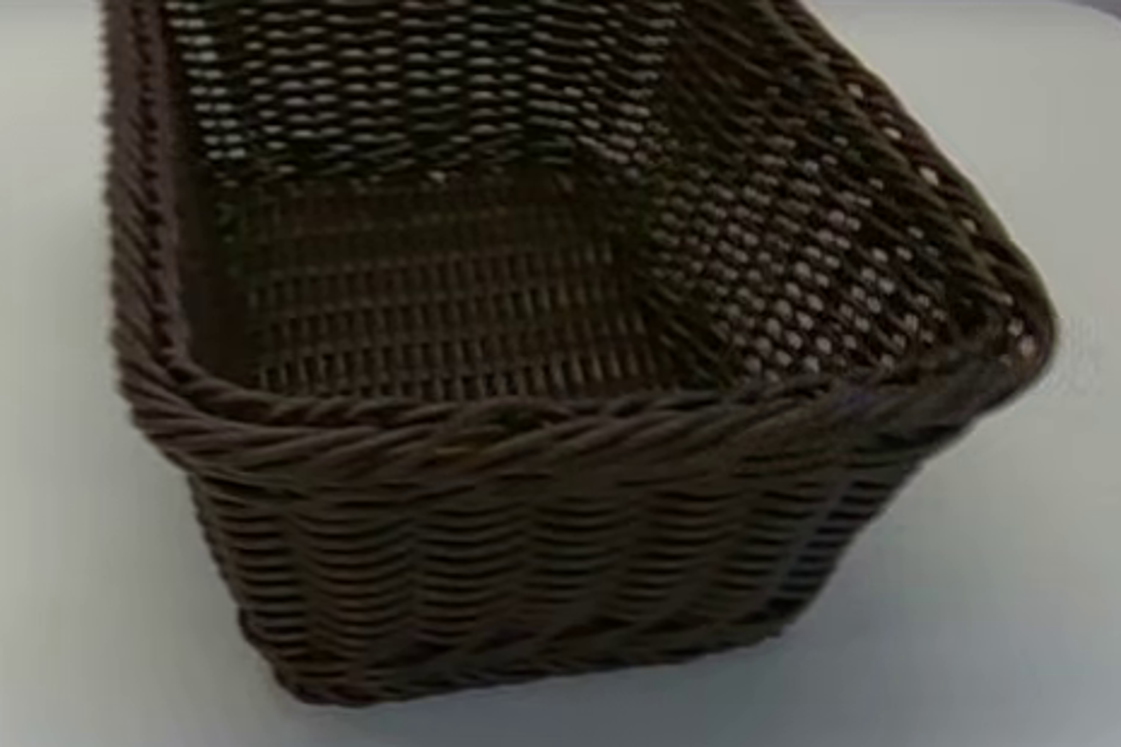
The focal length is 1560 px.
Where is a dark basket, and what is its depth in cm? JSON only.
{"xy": [584, 300], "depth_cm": 48.4}
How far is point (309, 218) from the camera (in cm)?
52.0
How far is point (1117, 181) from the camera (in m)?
0.555
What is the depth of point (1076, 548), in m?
0.402
